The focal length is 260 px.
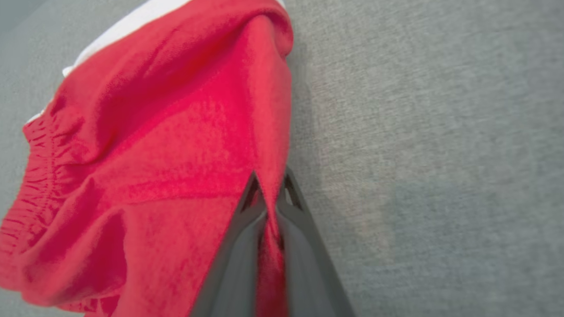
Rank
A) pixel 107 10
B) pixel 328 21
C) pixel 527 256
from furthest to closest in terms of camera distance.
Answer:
1. pixel 107 10
2. pixel 328 21
3. pixel 527 256

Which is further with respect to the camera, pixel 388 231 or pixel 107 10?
pixel 107 10

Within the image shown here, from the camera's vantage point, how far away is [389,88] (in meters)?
0.120

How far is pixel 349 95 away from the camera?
0.124 metres

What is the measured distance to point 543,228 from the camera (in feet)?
0.322

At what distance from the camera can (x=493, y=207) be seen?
0.339 feet

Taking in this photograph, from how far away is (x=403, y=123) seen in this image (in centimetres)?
11.6

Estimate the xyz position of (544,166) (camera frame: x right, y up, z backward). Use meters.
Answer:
(0.099, -0.003, -0.101)

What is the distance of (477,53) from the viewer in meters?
0.112

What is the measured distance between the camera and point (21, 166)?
0.197 m

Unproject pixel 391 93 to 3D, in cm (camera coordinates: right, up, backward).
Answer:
(4.9, 3.0, -11.9)

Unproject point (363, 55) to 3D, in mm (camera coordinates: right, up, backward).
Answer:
(39, 50, -125)

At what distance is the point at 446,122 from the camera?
0.365 ft

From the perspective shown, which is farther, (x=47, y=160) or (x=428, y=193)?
(x=47, y=160)

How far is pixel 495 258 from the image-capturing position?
101 mm

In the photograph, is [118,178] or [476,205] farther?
[118,178]

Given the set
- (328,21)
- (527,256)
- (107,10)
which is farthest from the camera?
(107,10)

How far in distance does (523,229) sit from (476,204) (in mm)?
17

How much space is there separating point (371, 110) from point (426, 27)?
4.6cm

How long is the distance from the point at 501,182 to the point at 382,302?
0.219 ft

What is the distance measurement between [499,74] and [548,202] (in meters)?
0.053

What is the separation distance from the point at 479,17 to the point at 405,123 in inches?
2.25

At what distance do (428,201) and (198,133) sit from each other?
0.361 ft
